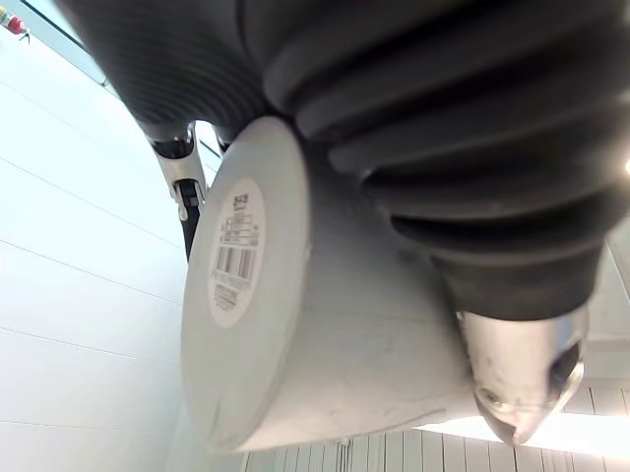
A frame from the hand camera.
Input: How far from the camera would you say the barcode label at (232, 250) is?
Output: About 8.3 centimetres.
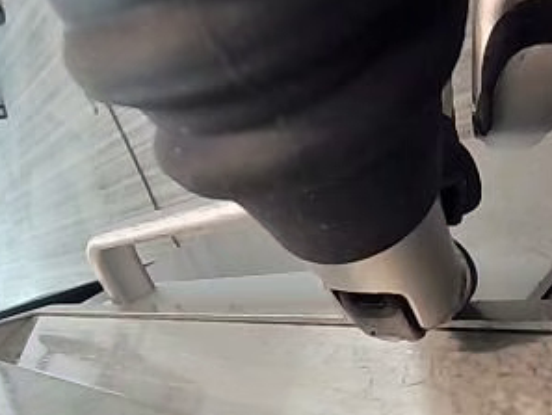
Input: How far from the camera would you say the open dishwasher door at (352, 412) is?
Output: About 10.2 centimetres.
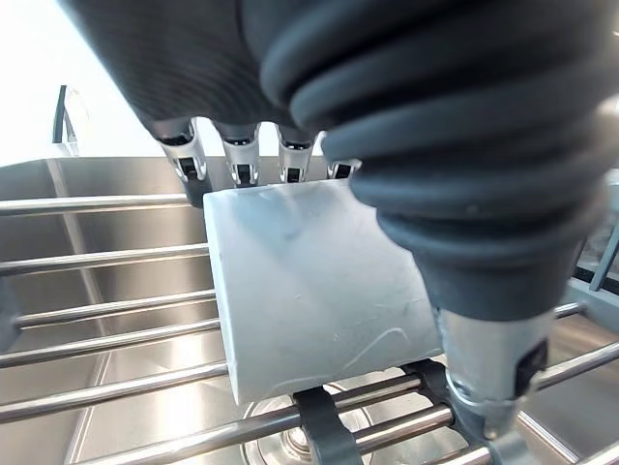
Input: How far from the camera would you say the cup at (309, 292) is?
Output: About 9.8 centimetres.
